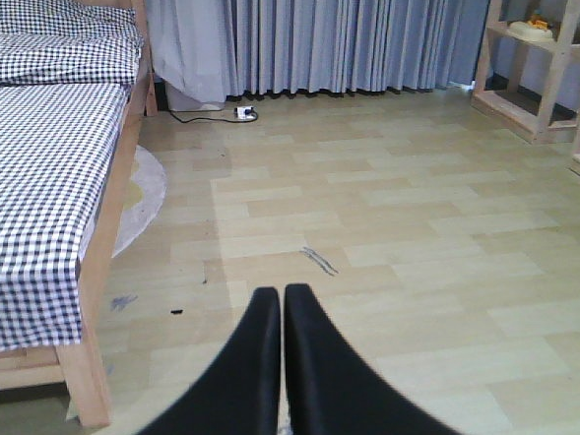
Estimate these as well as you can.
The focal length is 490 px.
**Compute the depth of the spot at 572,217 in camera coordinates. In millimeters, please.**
1947 millimeters

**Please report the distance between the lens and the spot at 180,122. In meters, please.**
2.738 meters

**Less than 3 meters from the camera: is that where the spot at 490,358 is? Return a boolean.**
true

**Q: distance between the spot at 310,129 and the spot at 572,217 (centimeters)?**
132.7 centimeters

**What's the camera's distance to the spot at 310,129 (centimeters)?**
269.4 centimeters

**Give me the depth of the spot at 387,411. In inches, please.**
2.7 inches

